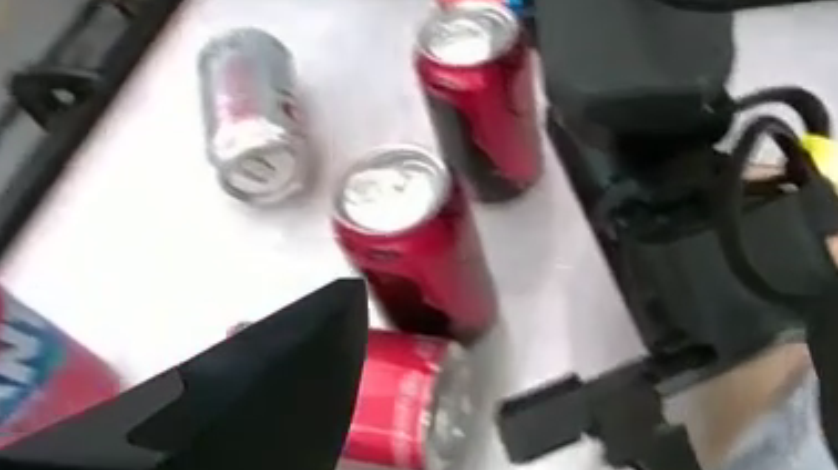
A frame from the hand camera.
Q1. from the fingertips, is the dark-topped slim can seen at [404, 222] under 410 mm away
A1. Yep.

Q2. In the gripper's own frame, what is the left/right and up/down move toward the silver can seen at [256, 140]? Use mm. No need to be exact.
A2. left by 174 and down by 73

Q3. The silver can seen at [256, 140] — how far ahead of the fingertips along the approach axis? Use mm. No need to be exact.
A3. 333

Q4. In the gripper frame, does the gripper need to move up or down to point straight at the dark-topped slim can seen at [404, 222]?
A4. down

